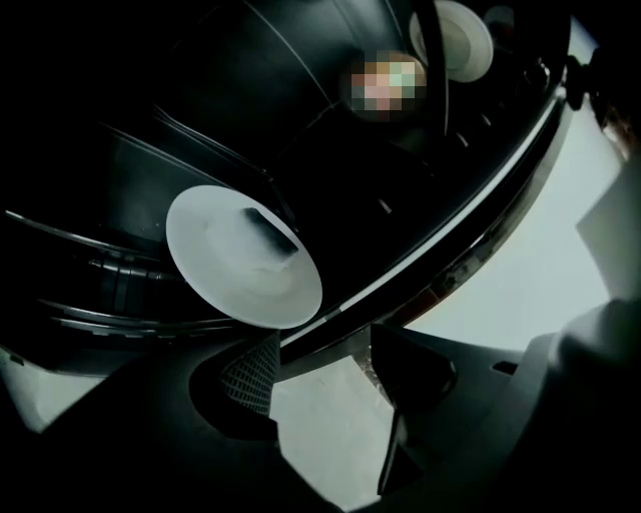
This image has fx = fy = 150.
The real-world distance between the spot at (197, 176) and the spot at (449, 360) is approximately 24cm.
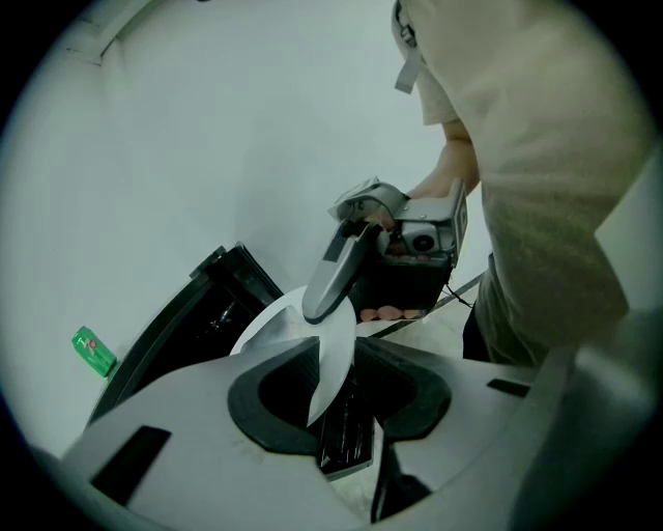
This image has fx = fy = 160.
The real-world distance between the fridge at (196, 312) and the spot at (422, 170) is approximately 83cm.
